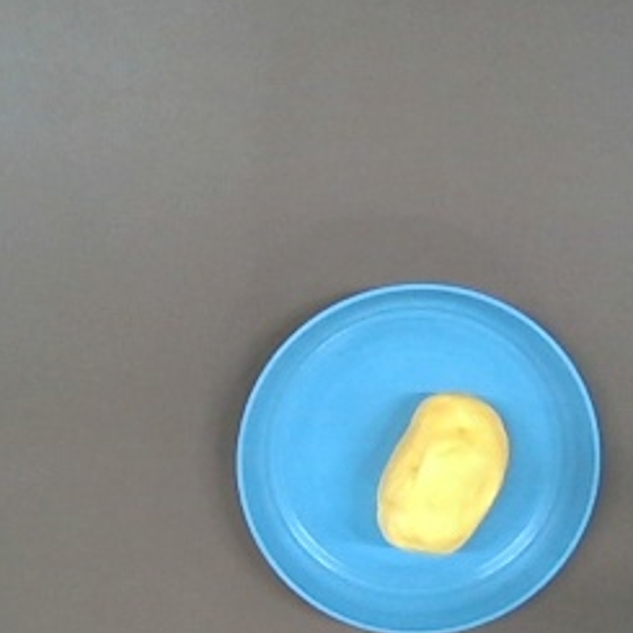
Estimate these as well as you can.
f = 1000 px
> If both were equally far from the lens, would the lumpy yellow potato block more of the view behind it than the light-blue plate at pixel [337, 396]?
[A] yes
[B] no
B
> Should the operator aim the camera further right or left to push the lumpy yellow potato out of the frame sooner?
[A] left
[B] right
A
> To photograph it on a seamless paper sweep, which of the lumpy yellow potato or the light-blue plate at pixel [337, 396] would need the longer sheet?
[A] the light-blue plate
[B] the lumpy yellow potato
A
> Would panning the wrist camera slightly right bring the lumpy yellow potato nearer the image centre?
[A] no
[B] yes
B
